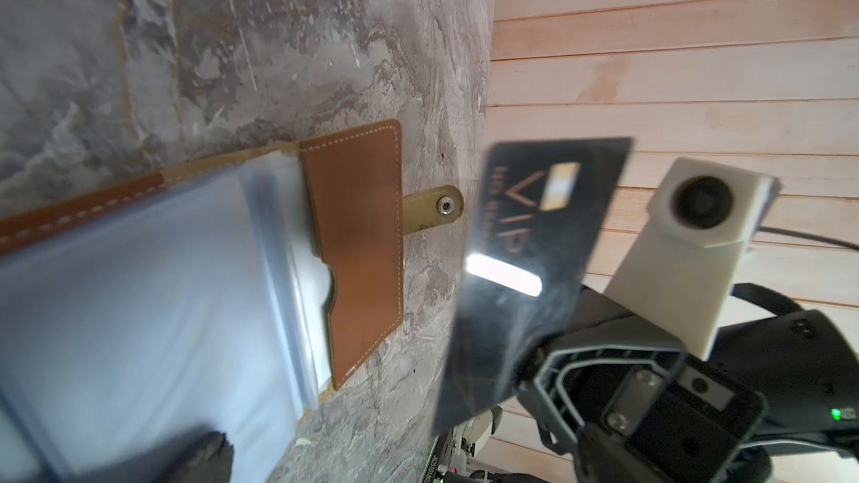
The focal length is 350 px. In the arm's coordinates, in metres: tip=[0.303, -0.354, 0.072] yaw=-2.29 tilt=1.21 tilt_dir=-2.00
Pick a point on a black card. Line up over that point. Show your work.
Black card: at (547, 182)
Spot straight below the gripper: (258, 409)
Gap right in the picture ≈ 0.011 m
Gap up in the picture ≈ 0.066 m
Picture right, in the arm's axes = (cos(yaw), sin(yaw)) = (cos(-2.29), sin(-2.29)) = (-0.659, -0.752)
Picture up, in the arm's axes = (-sin(yaw), cos(yaw)) = (0.752, -0.659)
Move = gap right × picture right + gap up × picture up = 0.011 × (-0.659, -0.752) + 0.066 × (0.752, -0.659) = (0.042, -0.052) m
Goal = tip + move = (0.303, -0.354) + (0.042, -0.052) = (0.345, -0.406) m
Length of the move = √(0.042² + (-0.052)²) = 0.067 m
Lined up before the move (within 0.02 m)? 0.067 ≥ 0.02, so no
